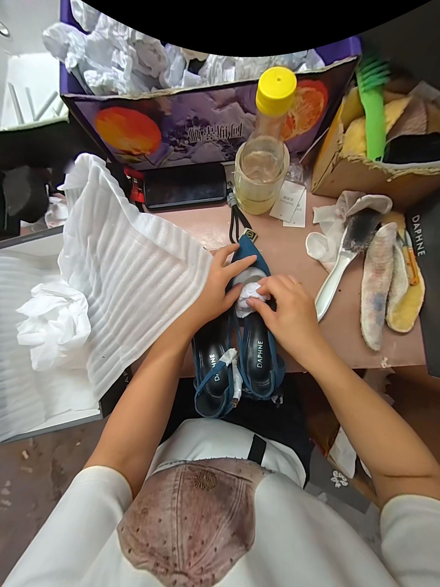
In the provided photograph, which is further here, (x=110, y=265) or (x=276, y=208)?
(x=276, y=208)

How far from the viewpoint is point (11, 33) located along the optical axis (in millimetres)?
435

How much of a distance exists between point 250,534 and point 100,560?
12.8 centimetres

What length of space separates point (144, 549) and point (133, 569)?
0.039ft

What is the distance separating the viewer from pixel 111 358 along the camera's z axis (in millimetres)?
258

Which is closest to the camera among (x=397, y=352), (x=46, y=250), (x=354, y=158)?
(x=354, y=158)

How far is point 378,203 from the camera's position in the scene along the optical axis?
31.4 cm

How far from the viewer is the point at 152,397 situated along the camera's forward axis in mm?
254

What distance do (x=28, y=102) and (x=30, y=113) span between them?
0.092ft

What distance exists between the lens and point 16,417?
0.292 m

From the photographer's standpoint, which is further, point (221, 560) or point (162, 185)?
point (162, 185)

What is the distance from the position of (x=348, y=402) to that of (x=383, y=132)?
40.4 centimetres

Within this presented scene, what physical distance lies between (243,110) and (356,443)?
494mm

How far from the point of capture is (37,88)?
1.510 ft

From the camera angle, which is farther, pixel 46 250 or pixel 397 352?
pixel 46 250

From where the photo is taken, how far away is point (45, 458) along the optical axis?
1.100m

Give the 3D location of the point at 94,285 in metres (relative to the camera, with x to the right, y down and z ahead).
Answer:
(-0.174, -0.011, 0.268)

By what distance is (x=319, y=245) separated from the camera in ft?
1.197

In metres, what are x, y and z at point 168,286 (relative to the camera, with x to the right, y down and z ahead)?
(-0.060, -0.008, 0.224)

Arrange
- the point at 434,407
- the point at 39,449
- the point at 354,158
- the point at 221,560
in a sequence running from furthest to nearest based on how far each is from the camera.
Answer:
the point at 39,449
the point at 434,407
the point at 354,158
the point at 221,560

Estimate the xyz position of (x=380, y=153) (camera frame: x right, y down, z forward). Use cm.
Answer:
(25.9, -22.5, 31.1)

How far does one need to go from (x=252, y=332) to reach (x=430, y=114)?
0.424 meters

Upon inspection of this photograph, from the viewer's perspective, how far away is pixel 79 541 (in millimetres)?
170
